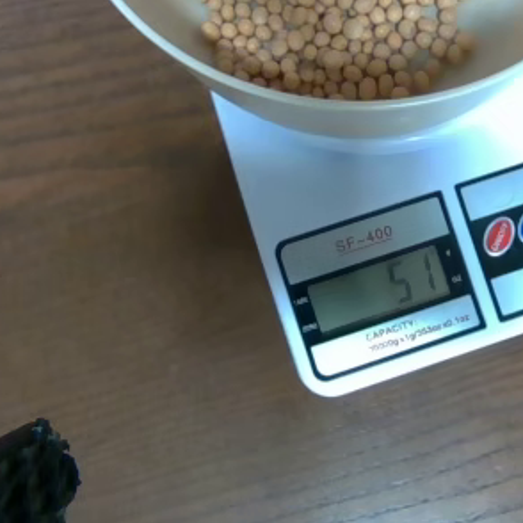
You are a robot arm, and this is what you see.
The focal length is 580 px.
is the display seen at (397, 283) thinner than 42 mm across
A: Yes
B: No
A: Yes
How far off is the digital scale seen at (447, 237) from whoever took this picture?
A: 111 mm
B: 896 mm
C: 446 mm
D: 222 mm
D: 222 mm
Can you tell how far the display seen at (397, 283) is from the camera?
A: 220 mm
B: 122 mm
A: 220 mm
